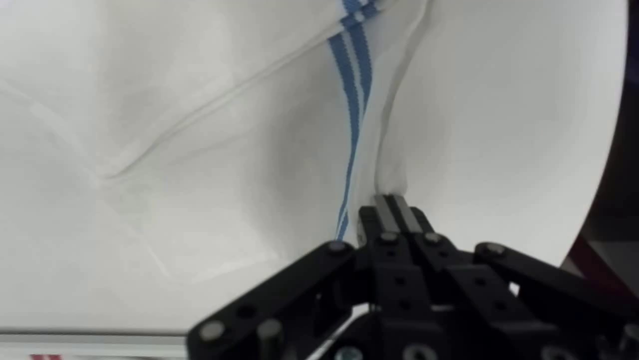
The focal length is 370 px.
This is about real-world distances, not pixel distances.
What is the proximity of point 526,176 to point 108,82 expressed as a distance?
33.1 cm

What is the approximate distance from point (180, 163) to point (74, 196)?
4.38 inches

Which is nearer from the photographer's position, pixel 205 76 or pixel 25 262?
pixel 205 76

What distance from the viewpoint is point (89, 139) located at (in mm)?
295

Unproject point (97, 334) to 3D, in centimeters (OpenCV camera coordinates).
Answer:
(-26.8, 18.5, 44.2)

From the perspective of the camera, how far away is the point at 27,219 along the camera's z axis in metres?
0.346

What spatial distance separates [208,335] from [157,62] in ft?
0.756

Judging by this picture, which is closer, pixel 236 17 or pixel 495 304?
pixel 495 304

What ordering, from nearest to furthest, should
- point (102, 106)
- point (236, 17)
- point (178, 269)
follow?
point (236, 17)
point (102, 106)
point (178, 269)

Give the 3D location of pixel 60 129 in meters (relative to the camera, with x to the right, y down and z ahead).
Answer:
(-0.207, -0.041, 0.291)

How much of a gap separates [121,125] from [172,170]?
5.1 centimetres

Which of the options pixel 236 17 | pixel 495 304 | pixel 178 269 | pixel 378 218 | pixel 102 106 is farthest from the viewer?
pixel 178 269

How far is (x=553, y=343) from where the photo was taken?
0.075m

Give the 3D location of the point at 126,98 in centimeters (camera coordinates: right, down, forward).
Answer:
(-14.6, -6.1, 27.5)

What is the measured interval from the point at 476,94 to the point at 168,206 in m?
0.271

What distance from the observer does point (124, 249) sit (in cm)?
36.2

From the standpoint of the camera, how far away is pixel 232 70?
0.261 meters

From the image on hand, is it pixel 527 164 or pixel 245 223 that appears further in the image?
pixel 245 223

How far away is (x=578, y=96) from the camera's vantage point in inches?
10.24

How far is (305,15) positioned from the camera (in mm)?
240

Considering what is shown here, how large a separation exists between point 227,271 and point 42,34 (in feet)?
0.802

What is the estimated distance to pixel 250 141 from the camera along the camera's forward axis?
0.947 feet

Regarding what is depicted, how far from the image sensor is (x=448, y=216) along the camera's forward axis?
1.063 feet
